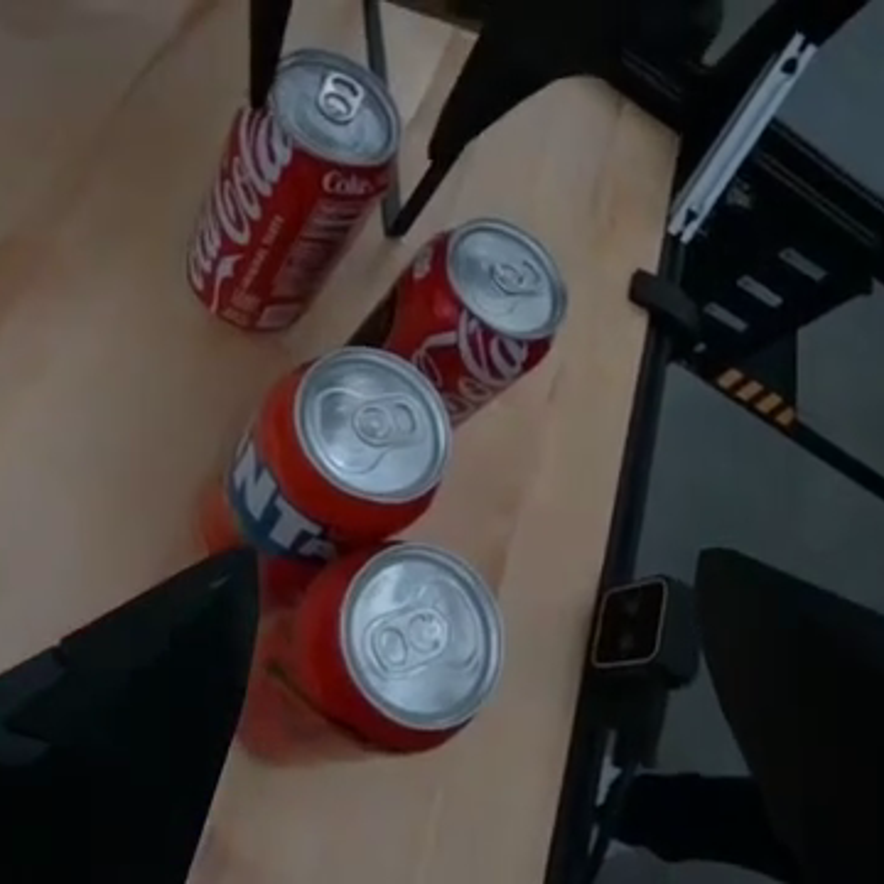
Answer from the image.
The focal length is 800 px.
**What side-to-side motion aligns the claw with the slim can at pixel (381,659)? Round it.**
2 centimeters to the left

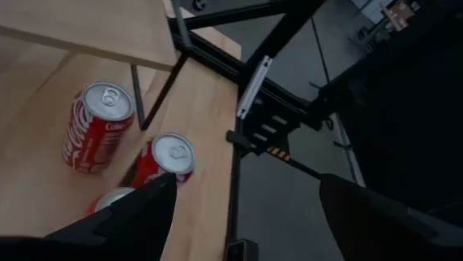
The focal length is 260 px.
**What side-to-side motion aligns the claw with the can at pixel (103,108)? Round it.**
14 centimeters to the left

